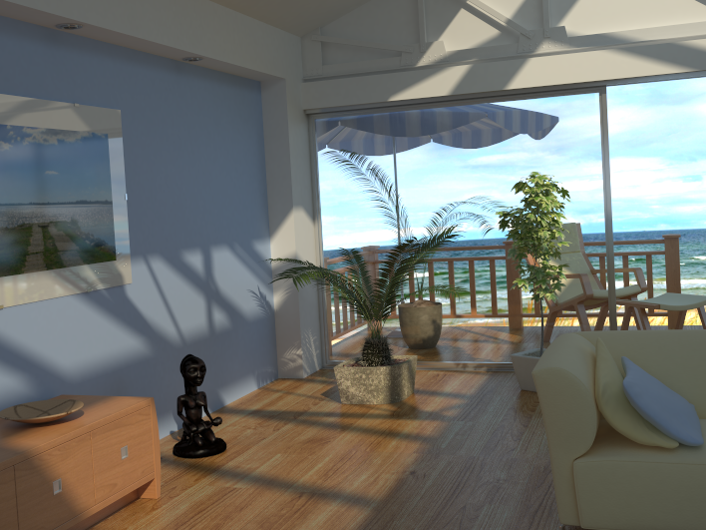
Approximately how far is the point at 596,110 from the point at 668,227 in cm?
665

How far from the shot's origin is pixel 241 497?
3.96m

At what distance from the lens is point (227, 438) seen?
16.3 feet

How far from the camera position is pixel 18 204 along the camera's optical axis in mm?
3928

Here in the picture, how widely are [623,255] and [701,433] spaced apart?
196 inches

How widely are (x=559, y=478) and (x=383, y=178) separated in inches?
146

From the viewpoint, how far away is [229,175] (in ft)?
19.5

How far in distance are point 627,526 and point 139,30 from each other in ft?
10.8

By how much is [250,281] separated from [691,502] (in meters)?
3.71

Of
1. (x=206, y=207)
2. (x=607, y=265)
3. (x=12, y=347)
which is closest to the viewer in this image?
(x=12, y=347)

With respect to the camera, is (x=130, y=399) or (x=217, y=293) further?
(x=217, y=293)

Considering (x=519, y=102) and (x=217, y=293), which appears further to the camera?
(x=519, y=102)

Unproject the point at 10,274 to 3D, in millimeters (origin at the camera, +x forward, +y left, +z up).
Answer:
(3870, 1514, -44)

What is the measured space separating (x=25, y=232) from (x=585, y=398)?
8.26 feet

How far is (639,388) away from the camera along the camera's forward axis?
325 cm

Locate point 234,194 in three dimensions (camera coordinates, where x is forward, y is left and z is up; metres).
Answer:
(6.00, 0.81, 0.48)

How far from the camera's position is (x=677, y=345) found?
3.76 m

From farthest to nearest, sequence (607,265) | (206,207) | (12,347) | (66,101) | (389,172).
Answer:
(389,172), (607,265), (206,207), (66,101), (12,347)

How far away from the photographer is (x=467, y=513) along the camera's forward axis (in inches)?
143

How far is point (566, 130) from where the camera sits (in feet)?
20.3

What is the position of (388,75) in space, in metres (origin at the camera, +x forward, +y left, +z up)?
(6.45, -0.26, 1.39)

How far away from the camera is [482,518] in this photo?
11.7 feet

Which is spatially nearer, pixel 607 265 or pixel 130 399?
pixel 130 399
